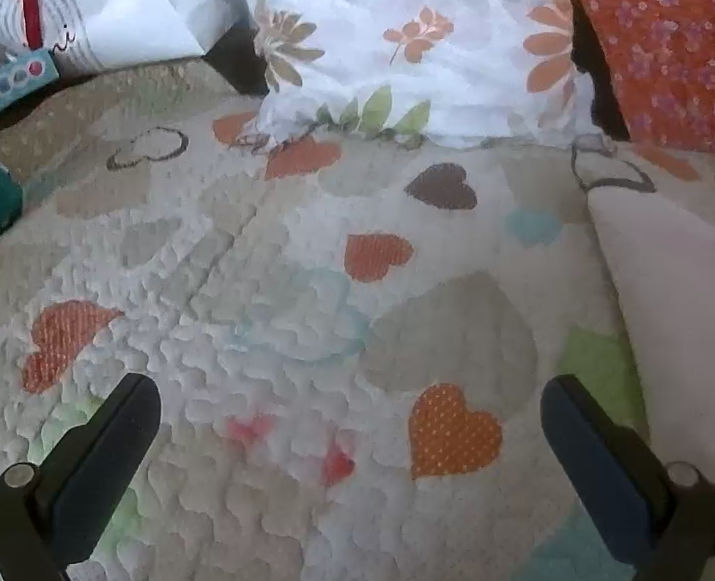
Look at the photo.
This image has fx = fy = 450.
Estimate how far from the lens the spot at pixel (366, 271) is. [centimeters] About 34.8 centimeters from the camera.
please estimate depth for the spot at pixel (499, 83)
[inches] About 17.7 inches from the camera.
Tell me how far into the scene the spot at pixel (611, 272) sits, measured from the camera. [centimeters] Approximately 31.0 centimeters.
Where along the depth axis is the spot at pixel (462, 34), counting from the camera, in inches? It's 17.2 inches away.
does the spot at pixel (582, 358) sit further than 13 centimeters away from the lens yes
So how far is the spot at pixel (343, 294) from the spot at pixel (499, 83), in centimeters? Somewhere around 31.2 centimeters.
